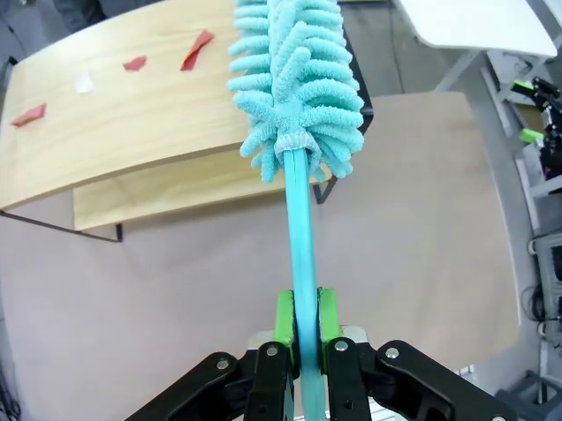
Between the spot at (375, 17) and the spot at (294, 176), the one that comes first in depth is the spot at (294, 176).
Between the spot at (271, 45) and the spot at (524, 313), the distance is 1979 mm.
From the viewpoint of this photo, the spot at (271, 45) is 128 mm away.
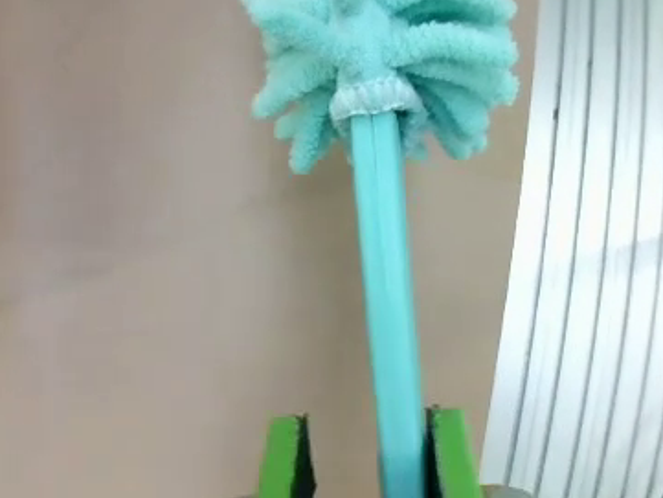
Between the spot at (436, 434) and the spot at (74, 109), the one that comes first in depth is the spot at (436, 434).
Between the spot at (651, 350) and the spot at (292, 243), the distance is 372 mm.
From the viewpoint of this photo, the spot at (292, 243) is 400 mm away.
